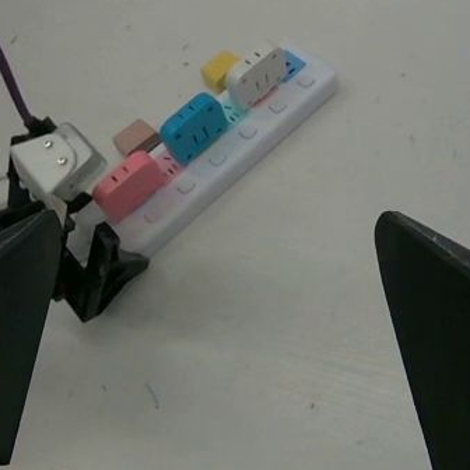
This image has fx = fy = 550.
(1) With the camera turned upside down around its lens axis, which side of the pinkish-brown cube located at (137, 137) would the white plug located at (259, 72) be on, left or right?
Solution: Left
(2) Someone facing the camera is told to glance toward the pink plug located at (137, 176). With 12 o'clock straight ahead, should they glance nearer 3 o'clock or 9 o'clock?
Solution: 3 o'clock
(3) Would pushing the pink plug located at (137, 176) toward the gripper mean moving it rightward in the camera's view?
Solution: Yes
(4) If tape were laid horizontally from the left edge of the picture, which would it reach using less tape, the white plug located at (259, 72) or the pinkish-brown cube located at (137, 137)?
Solution: The pinkish-brown cube
(5) In OpenGL-style texture coordinates with v = 0 at the bottom of the image, which has the smaller v, the pink plug located at (137, 176) or the white plug located at (259, 72)?
Solution: The pink plug
(6) Zoomed in at the top of this image and scrolling down, which of the white plug located at (259, 72) or the pink plug located at (137, 176) comes into view first?
Solution: The white plug
